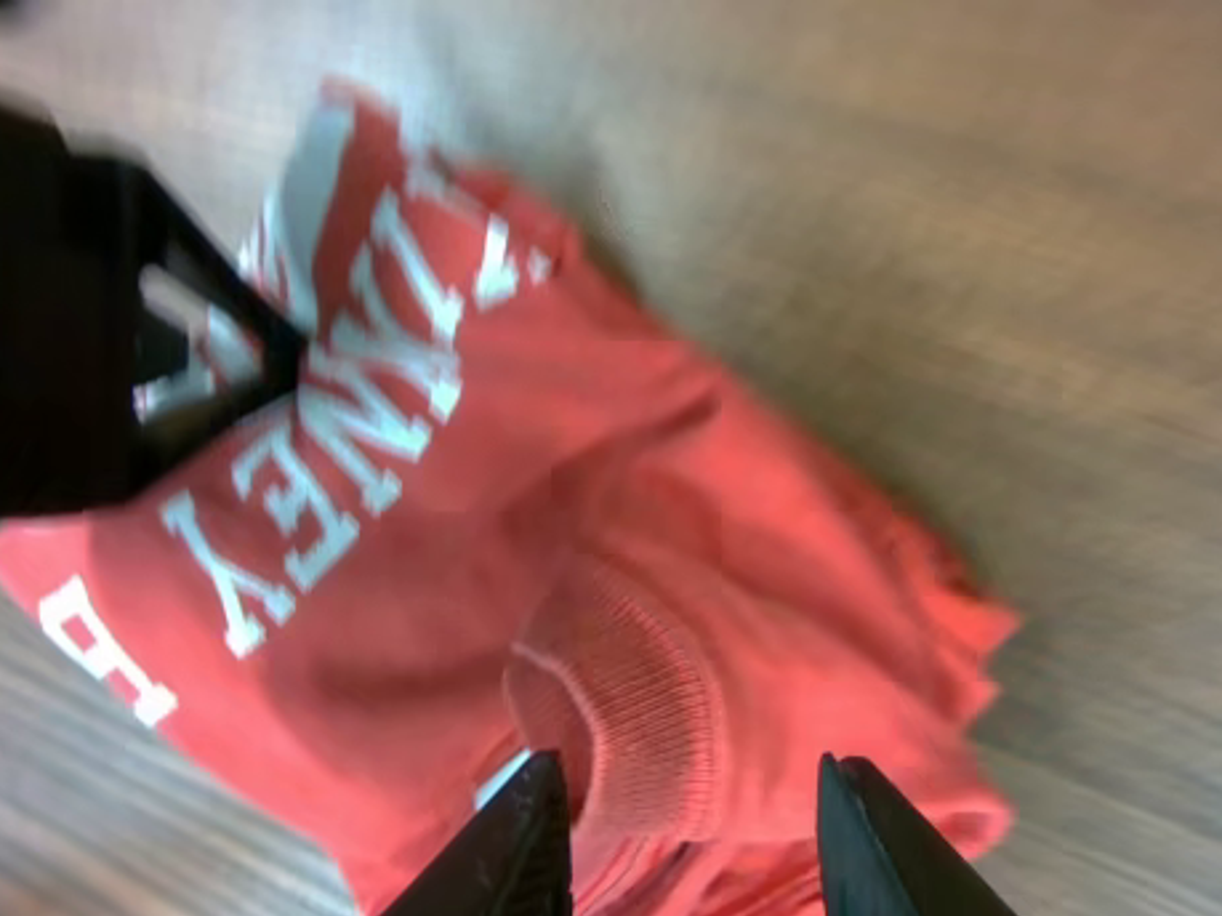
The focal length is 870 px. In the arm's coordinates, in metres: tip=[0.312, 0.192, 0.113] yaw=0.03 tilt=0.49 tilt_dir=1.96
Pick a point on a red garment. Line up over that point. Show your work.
Red garment: pixel (517, 549)
Spot straight below the gripper: (788, 665)
Error right in the image: about -0.067 m
Error up in the image: about 0.020 m
Image right, in the arm's axes = (cos(yaw), sin(yaw)) = (cos(0.03), sin(0.03)) = (1.000, 0.030)
Image up, in the arm's axes = (-sin(yaw), cos(yaw)) = (-0.030, 1.000)
Move = error right * image right + error up * image up = -0.067 * (1.000, 0.030) + 0.020 * (-0.030, 1.000) = (-0.068, 0.018) m
Target = tip + move = (0.312, 0.192) + (-0.068, 0.018) = (0.244, 0.210) m
Distance to move = sqrt((-0.068)^2 + 0.018^2) = 0.070 m
Lined up to begin with (within 0.02 m)? 0.070 >= 0.02, so no
